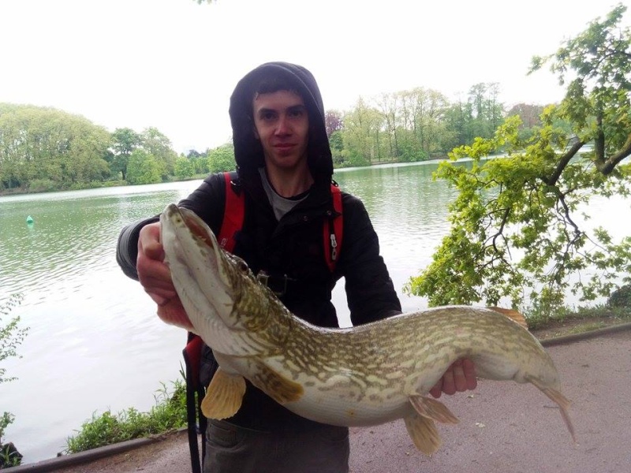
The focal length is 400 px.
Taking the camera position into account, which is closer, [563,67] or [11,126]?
[563,67]

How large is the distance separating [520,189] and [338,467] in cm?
467

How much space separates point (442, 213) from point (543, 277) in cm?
786

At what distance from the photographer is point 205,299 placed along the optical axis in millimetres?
1189

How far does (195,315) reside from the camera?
1.22 metres

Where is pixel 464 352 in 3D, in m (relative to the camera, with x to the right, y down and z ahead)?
(0.63, 0.50, 1.70)

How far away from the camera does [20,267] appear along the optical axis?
11.3 metres

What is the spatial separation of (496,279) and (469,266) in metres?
0.55

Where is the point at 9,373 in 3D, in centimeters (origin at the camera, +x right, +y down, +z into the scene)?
(-467, 209, 607)

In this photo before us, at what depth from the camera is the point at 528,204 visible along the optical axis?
549cm

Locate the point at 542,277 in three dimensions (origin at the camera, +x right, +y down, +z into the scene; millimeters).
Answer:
(3394, 608, 5961)

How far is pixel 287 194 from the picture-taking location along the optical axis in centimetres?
188

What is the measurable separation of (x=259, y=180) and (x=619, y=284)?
793 cm

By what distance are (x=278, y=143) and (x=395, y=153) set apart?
152 ft

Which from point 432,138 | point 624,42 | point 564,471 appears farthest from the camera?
point 432,138

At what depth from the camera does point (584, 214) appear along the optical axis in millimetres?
5664

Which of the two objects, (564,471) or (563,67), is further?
(563,67)

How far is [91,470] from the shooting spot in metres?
3.01

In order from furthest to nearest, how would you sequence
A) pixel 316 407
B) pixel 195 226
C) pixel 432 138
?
pixel 432 138 → pixel 316 407 → pixel 195 226

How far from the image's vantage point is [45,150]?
48.2 metres

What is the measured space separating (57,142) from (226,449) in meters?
58.4

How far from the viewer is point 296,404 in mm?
1438

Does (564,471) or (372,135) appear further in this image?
(372,135)
